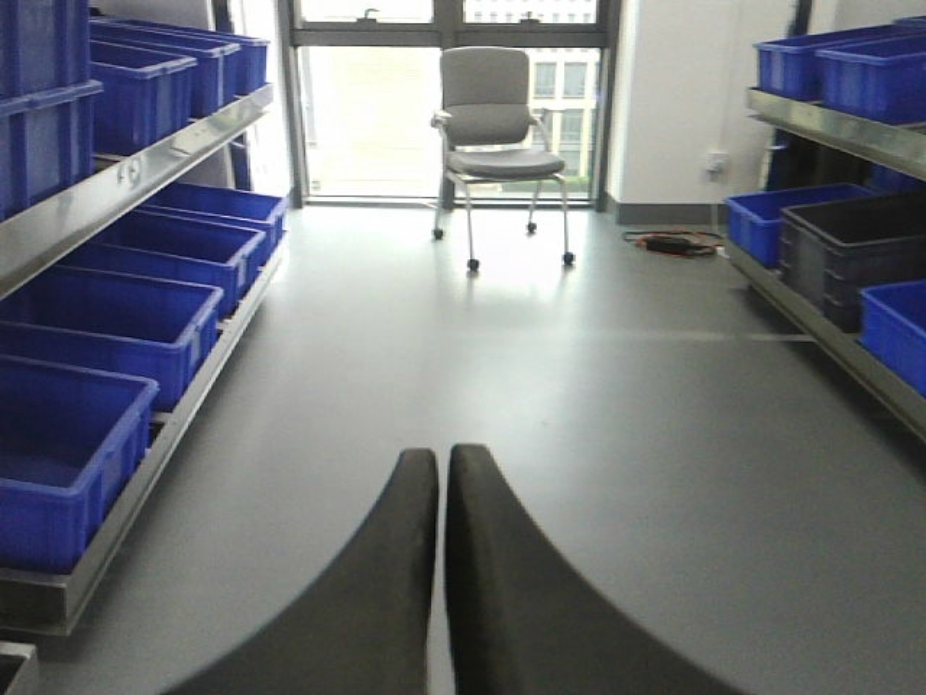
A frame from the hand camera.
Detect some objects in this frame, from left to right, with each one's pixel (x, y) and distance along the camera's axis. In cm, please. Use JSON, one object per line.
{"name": "metal shelf rack", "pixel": [38, 236], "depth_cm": 104.4}
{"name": "blue plastic bin", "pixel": [45, 136], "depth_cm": 103.5}
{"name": "blue plastic bin", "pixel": [71, 439], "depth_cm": 138.6}
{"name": "blue plastic bin", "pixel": [103, 257], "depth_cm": 194.5}
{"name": "blue plastic bin", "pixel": [145, 99], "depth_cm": 137.4}
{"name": "blue plastic bin", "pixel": [162, 330], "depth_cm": 180.9}
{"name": "blue plastic bin", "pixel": [213, 57], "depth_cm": 179.3}
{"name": "blue plastic bin", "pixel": [223, 206], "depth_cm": 257.9}
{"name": "blue plastic bin", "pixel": [232, 254], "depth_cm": 226.5}
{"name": "blue plastic bin", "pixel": [251, 67], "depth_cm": 217.8}
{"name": "gray office chair", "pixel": [485, 118], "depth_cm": 333.7}
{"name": "blue plastic bin", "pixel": [754, 225], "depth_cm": 248.7}
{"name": "blue plastic bin", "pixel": [789, 67], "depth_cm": 228.2}
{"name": "black plastic bin", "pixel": [829, 251], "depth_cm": 197.0}
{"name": "blue plastic bin", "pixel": [880, 80], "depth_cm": 177.2}
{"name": "blue plastic bin", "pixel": [893, 314], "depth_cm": 170.4}
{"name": "metal shelf rack", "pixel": [900, 148], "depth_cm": 169.8}

